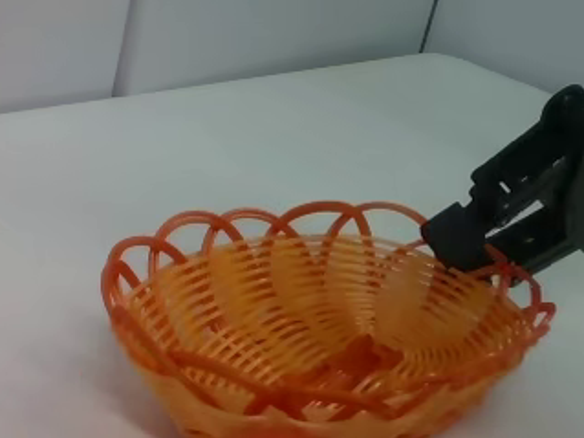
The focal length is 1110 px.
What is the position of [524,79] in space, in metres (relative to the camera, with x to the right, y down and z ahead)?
(0.191, -0.115, 0.905)

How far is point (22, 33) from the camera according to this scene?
55.5 centimetres

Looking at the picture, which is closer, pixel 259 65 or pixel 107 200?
pixel 107 200

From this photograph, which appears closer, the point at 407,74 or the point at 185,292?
the point at 185,292

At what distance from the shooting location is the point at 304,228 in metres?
0.520

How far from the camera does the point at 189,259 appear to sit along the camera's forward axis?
1.290 ft

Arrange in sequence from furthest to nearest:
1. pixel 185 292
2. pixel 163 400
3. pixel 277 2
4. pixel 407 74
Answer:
pixel 407 74
pixel 277 2
pixel 185 292
pixel 163 400

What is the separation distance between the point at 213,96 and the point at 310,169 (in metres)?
0.105

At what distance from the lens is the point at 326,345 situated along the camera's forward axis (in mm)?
410

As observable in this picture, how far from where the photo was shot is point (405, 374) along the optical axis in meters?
0.401

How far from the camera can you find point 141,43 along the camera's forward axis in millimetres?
632

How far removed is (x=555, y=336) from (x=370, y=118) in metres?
0.264

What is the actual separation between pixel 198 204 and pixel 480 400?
0.173 metres

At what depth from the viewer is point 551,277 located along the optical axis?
54.1cm

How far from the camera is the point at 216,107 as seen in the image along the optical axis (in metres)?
0.656

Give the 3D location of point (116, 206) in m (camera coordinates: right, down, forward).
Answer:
(-0.077, -0.006, 0.497)

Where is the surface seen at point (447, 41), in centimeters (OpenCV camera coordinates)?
(13.2, -15.2, 93.9)

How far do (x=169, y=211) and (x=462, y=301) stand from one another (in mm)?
148

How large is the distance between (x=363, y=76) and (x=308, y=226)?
0.305 metres

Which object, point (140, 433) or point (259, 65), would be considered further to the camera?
point (259, 65)

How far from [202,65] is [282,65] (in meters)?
0.094

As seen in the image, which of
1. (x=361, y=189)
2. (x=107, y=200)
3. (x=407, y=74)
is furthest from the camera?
(x=407, y=74)

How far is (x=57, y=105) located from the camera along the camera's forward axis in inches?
23.50
